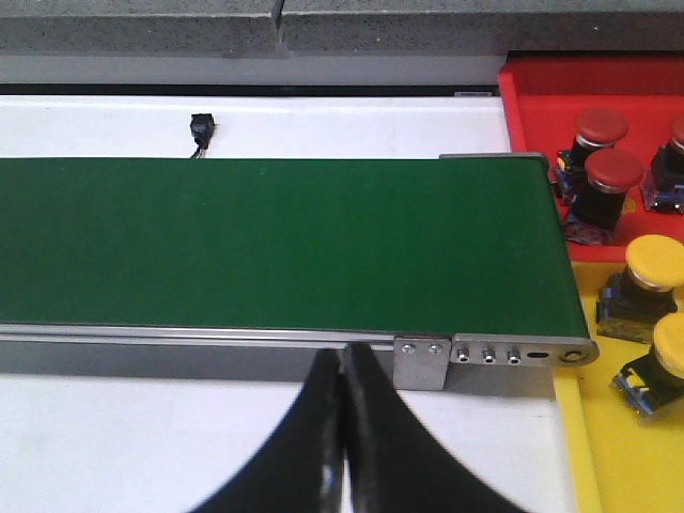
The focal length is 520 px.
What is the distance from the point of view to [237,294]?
32.4 cm

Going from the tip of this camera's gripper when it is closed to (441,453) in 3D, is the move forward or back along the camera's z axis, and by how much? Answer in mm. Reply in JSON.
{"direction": "back", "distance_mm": 44}

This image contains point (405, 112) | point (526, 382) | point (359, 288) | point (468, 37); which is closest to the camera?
point (359, 288)

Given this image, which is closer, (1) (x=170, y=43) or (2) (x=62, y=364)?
(2) (x=62, y=364)

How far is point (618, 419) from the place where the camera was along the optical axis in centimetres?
32.7

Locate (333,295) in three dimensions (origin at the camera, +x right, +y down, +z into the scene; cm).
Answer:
(-0.7, 3.1, 31.9)

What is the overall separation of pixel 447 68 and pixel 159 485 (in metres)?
0.438

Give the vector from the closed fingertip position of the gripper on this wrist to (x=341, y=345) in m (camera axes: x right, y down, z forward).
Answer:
(-0.003, 0.028, 0.192)

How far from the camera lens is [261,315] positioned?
31.3 centimetres

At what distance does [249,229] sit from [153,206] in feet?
0.246

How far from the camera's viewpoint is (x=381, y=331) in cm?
30.3

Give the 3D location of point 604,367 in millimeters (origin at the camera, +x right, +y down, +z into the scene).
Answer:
(171, 80, 348)

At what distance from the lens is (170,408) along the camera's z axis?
35.4 cm

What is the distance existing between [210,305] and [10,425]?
16.7 centimetres

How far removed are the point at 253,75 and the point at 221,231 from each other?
260mm

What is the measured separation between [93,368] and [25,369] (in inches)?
2.03

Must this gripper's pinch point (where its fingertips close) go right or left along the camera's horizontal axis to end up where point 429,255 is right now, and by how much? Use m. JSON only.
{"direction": "right", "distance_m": 0.053}

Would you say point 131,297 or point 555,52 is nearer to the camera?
point 131,297

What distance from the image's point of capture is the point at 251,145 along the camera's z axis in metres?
0.515

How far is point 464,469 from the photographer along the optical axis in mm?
70

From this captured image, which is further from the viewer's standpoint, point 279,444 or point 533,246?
point 533,246

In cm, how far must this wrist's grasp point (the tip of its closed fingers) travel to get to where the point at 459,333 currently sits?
19.2

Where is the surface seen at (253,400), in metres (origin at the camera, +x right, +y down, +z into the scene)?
(-0.062, 0.105, 0.355)

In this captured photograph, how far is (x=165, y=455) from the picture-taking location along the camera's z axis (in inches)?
13.20

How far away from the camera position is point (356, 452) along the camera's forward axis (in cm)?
8.3

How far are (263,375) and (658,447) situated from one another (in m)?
0.248

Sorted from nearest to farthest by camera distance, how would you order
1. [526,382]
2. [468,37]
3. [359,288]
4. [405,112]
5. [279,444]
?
[279,444] → [359,288] → [526,382] → [468,37] → [405,112]
